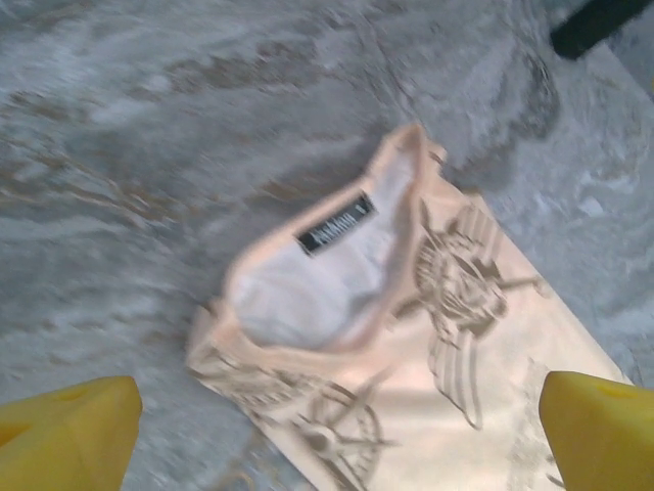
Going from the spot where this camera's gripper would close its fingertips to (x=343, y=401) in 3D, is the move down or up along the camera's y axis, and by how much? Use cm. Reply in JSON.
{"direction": "down", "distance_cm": 5.4}

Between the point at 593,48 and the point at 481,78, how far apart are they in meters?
0.16

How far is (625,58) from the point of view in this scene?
0.50m

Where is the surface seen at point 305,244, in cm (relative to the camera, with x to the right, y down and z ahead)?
(-1.6, -0.1, 23.5)

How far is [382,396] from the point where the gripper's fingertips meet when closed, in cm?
16.3

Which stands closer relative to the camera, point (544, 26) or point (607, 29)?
point (607, 29)

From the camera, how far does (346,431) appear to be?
9.01 inches

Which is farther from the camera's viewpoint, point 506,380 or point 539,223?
point 539,223

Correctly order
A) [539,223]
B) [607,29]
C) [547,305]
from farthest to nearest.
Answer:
[607,29] > [539,223] > [547,305]

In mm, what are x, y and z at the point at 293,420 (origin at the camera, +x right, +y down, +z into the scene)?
(-21, 94, 216)

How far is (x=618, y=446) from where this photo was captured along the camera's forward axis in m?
0.07

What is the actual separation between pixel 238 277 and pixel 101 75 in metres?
0.16

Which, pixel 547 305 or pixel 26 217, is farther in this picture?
pixel 547 305

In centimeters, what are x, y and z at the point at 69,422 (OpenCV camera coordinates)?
(-4.7, 3.2, 7.1)

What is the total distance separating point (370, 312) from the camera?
0.23 m

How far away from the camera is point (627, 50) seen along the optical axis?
21.54 inches

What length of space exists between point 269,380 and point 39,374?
0.11 meters

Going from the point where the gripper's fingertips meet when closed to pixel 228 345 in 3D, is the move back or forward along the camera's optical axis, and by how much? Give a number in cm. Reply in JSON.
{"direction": "forward", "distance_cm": 10.4}

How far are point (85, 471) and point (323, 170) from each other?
0.24 metres

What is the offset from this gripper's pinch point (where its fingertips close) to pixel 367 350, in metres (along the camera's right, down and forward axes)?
(0.018, 0.022, 0.128)

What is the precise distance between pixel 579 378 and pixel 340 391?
16.3 cm

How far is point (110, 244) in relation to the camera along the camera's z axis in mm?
227

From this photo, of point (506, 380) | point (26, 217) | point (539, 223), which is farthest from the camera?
point (539, 223)

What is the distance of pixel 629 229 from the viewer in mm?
407

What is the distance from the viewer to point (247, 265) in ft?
0.73

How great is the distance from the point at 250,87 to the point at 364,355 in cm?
20.3

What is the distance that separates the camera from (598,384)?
80 mm
